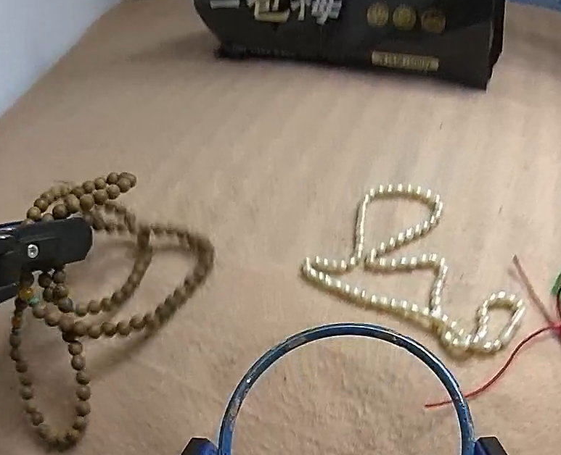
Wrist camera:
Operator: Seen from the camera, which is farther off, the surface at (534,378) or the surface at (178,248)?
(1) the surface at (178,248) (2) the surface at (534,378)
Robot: 1
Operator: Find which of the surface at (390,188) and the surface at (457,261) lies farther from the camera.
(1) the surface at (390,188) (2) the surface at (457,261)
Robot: 1
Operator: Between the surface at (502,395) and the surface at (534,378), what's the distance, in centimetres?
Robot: 1.5 centimetres
